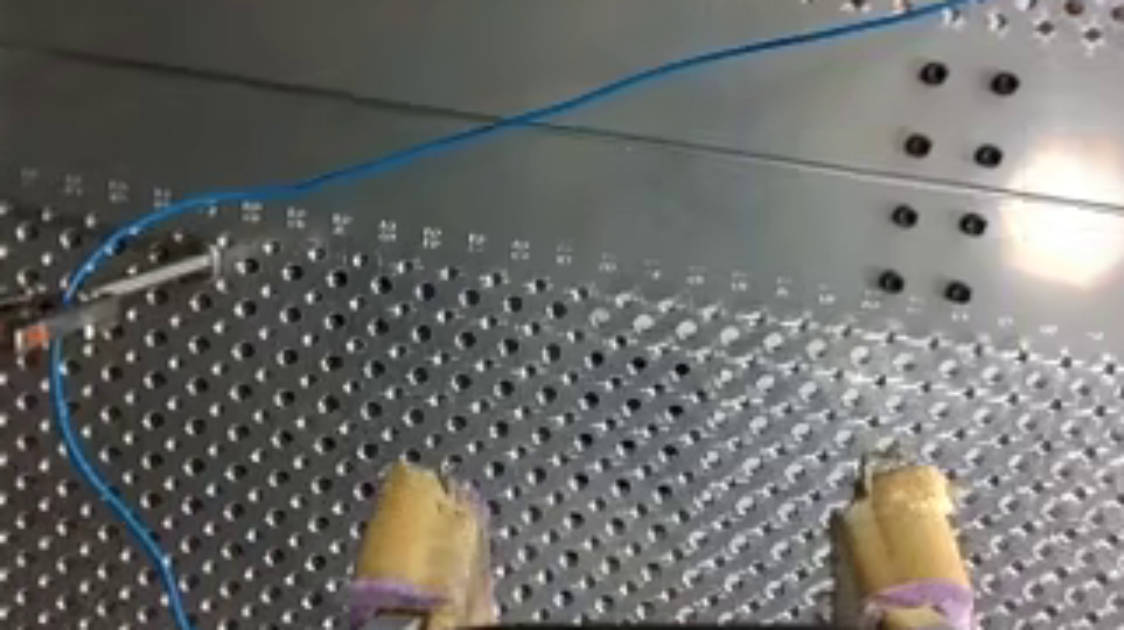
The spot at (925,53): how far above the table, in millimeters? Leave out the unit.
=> 0
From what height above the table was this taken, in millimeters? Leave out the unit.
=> 467
